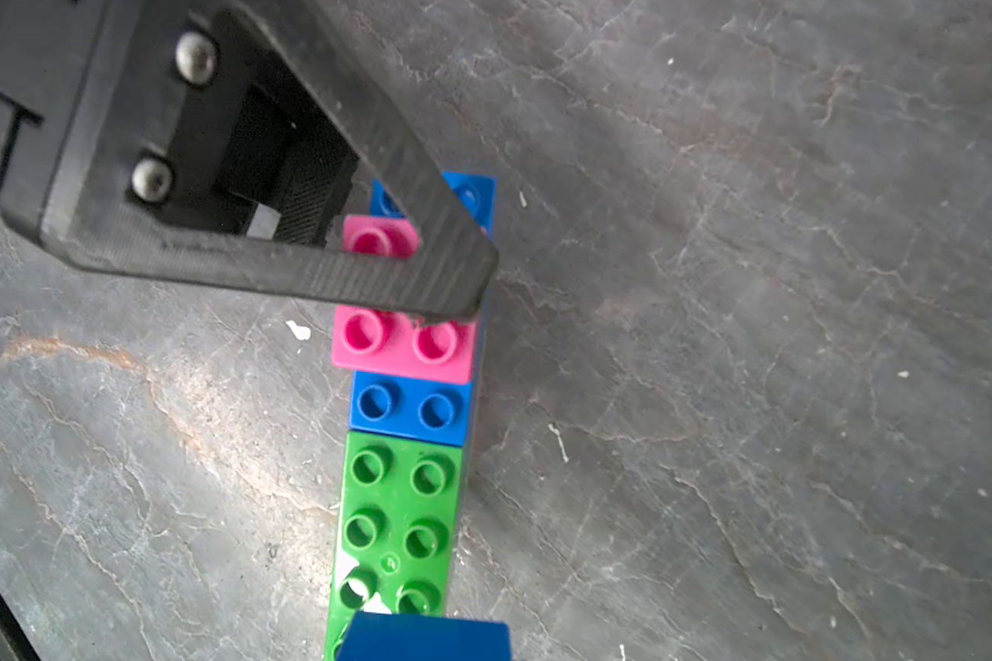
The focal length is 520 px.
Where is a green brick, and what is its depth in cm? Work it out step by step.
Position in the image: (400, 476)
Opposite edges: (338, 547), (450, 559)
Span in pixels = sqrt((450 - 338)^2 + (559 - 547)^2) = 113 px
Physical span ≈ 3.0 cm
Depth = focal length * physical span / span in pixels = 520 * 3.0 / 113 = 13.8 cm
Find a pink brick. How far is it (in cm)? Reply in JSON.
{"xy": [380, 342], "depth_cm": 11.1}
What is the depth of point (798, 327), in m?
0.192
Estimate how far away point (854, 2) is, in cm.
18.7
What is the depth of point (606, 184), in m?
0.201
